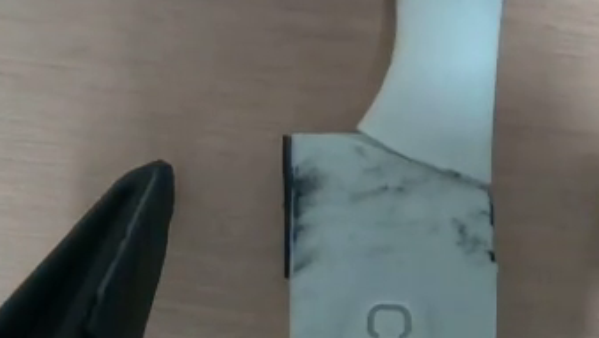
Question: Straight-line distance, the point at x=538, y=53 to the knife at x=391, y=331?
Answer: Around 8.7 centimetres

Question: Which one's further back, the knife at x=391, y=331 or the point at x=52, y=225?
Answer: The point at x=52, y=225

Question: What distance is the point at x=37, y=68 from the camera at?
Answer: Around 15.9 centimetres

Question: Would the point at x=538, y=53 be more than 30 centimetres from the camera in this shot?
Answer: No

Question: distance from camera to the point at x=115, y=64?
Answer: Around 15.8 centimetres

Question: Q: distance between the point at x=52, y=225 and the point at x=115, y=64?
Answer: Around 4.5 centimetres

